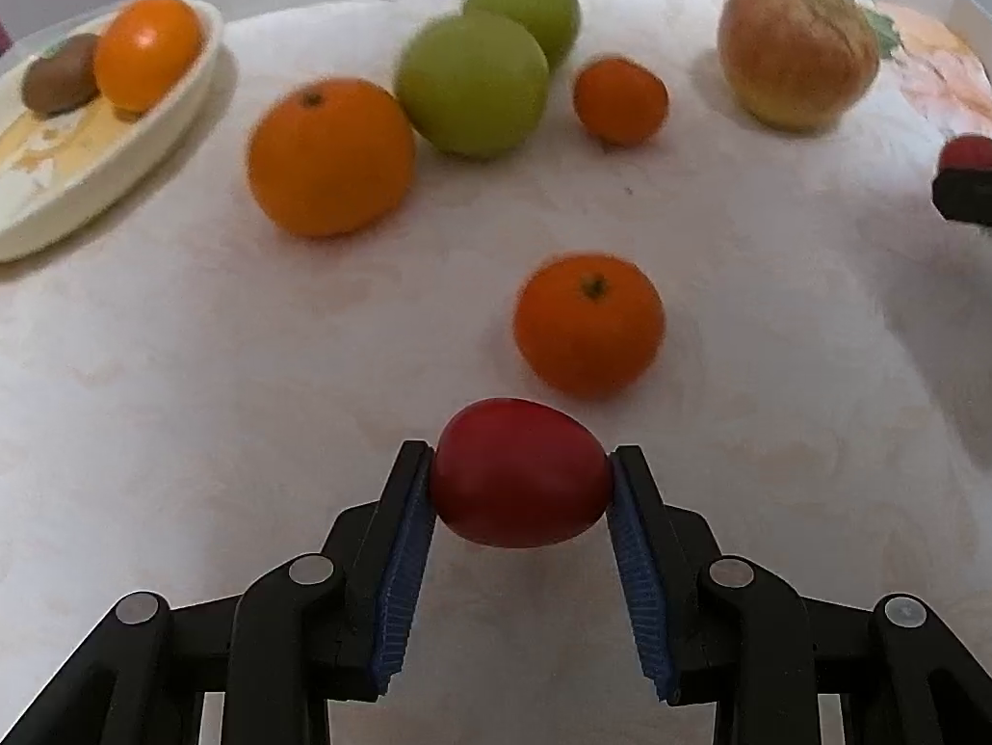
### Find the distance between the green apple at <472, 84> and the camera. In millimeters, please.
181 millimeters

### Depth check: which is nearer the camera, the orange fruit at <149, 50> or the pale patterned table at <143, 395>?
the pale patterned table

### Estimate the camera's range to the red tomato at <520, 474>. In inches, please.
4 inches

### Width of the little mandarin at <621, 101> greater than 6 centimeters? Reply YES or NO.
NO

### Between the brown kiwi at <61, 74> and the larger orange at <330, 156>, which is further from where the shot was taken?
the brown kiwi

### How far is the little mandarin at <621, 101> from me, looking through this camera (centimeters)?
20 centimeters

